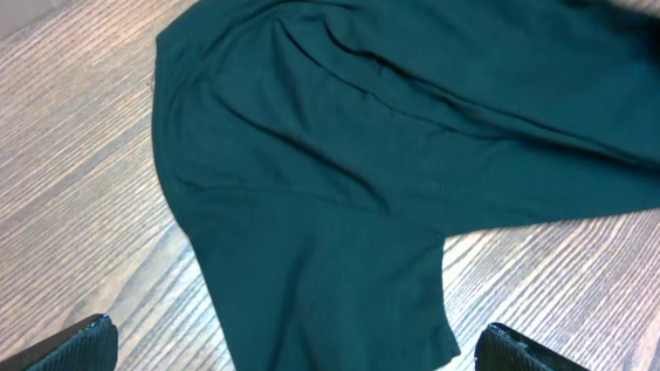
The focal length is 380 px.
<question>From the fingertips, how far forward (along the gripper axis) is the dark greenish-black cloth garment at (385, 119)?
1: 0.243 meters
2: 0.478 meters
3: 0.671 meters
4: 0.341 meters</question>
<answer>1</answer>
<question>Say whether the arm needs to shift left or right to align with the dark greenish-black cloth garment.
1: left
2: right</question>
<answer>2</answer>
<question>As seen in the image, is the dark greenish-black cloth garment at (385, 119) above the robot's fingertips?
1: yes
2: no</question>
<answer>1</answer>
